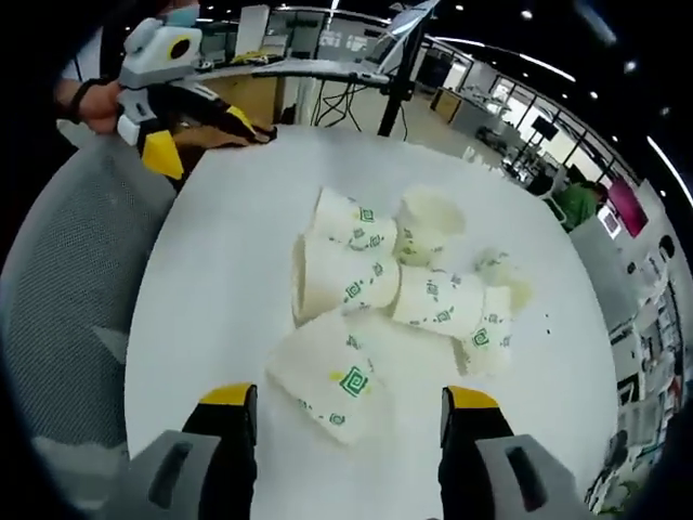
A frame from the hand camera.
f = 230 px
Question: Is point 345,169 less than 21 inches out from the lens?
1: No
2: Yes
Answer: 2

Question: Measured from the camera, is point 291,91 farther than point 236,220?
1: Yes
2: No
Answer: 1

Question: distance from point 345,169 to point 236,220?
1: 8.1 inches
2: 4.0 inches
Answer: 1

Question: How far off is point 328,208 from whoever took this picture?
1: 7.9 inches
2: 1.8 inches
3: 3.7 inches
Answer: 1

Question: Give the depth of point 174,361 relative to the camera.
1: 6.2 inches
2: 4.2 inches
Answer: 1

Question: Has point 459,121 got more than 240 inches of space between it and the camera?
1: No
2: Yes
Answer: 1

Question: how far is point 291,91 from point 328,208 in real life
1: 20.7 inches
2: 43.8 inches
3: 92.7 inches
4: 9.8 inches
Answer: 3

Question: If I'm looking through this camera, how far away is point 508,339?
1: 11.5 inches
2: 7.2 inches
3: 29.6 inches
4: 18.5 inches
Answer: 2

